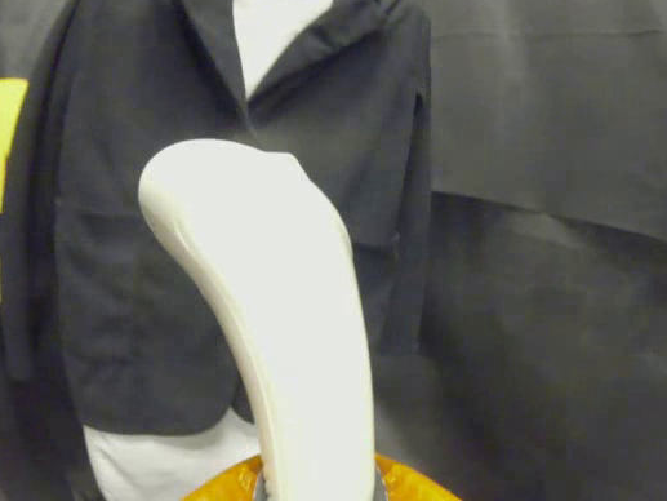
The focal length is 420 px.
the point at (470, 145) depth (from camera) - 22.8 inches
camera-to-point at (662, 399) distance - 13.3 inches
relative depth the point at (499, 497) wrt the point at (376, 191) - 8.2 inches
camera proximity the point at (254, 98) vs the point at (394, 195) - the point at (254, 98)
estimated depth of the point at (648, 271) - 14.6 inches
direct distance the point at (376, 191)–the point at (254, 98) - 4.3 inches
